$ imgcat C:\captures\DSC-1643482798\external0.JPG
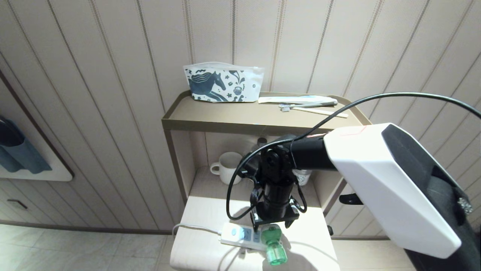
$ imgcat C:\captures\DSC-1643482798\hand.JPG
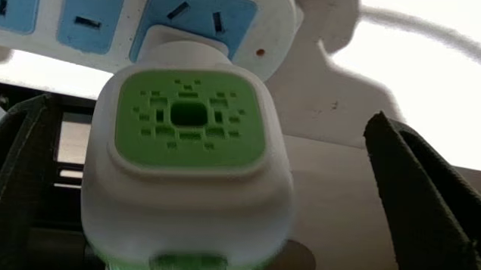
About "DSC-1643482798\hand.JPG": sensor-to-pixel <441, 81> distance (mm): 226
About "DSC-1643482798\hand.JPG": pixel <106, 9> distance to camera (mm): 166
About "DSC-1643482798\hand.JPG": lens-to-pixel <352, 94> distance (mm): 226
